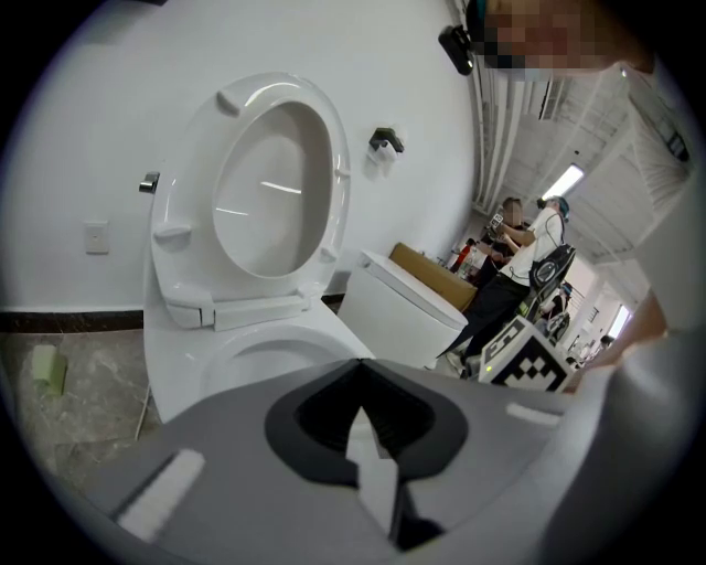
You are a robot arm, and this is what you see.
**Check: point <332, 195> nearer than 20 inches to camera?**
Yes

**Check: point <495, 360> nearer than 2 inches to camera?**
No

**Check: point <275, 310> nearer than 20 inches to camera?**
Yes

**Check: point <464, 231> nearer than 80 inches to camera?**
No

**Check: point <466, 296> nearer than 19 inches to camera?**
No

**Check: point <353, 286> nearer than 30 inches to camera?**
No

